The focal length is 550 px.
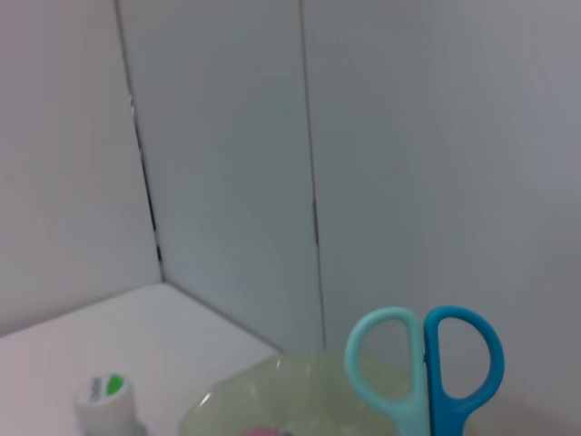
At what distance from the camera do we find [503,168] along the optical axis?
379 millimetres

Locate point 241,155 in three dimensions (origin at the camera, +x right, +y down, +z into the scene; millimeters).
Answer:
(-64, -73, 634)

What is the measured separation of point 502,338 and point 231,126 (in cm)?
37.3

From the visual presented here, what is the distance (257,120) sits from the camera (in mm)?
591

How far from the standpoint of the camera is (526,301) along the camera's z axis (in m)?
0.39

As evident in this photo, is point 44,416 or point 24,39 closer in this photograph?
point 44,416

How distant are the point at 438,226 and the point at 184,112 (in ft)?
1.32

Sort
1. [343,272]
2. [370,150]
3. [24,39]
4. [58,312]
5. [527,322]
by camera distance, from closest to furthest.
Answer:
[527,322]
[370,150]
[343,272]
[24,39]
[58,312]

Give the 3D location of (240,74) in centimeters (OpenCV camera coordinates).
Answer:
(-6.1, -15.6, 59.4)

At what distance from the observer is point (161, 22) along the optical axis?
0.70 m

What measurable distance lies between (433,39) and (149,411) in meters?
0.45

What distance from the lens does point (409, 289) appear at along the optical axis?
18.73 inches

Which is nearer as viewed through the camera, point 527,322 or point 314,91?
point 527,322

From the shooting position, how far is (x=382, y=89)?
0.45m

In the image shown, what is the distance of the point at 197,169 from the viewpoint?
723 millimetres

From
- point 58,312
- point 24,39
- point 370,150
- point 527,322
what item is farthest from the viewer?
point 58,312

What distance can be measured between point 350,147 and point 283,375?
233 millimetres

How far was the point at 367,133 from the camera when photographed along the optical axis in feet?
1.54

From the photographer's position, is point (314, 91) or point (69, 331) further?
point (69, 331)

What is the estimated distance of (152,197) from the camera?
85.7cm

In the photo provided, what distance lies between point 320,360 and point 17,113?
51.2 centimetres

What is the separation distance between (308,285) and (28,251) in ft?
1.40

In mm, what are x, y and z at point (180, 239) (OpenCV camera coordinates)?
(-174, 30, 822)
